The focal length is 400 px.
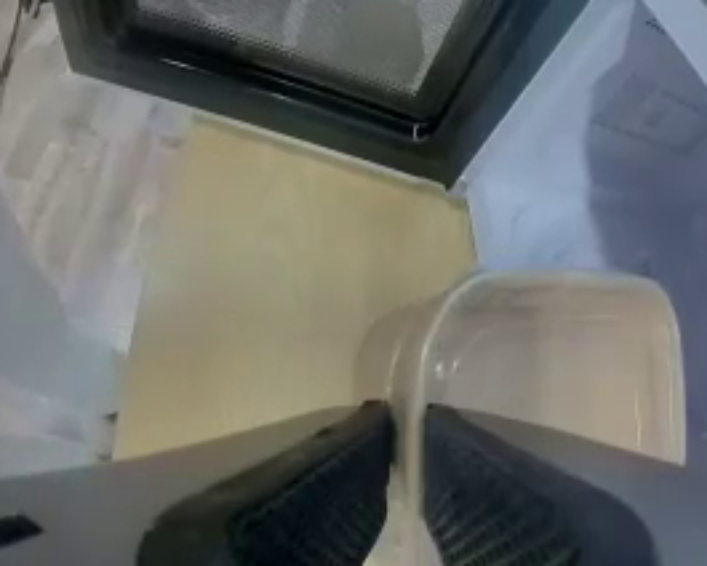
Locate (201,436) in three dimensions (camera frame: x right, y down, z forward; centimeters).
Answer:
(-9.1, 9.3, 23.9)

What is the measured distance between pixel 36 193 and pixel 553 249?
1.234 metres

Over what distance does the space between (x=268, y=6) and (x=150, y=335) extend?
0.221 m

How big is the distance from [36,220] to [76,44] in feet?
3.033

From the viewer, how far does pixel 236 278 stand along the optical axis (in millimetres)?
275

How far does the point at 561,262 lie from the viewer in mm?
294

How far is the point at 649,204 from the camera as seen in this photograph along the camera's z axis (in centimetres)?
33.3

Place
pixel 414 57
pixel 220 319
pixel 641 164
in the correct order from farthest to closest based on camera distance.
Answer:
pixel 641 164 → pixel 220 319 → pixel 414 57

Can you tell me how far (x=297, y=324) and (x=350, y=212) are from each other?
97mm

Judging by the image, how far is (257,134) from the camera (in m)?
0.308

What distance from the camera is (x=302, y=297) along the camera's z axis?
0.929 ft

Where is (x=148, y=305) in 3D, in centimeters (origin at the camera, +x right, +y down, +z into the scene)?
(-13.3, 1.8, 25.4)

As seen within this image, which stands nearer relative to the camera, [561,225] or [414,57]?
[414,57]

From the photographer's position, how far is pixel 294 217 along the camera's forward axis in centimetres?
30.0

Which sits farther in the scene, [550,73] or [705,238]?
[705,238]

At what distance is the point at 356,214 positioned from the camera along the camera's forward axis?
313 mm

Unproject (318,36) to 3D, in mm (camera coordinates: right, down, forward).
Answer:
(-26, -160, 233)

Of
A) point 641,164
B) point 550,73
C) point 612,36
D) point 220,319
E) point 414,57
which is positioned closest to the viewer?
point 612,36

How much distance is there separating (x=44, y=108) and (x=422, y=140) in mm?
1329

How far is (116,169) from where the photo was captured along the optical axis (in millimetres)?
1025

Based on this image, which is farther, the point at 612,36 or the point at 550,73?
the point at 550,73

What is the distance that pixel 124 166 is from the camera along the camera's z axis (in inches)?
40.63

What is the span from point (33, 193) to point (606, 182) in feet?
4.213
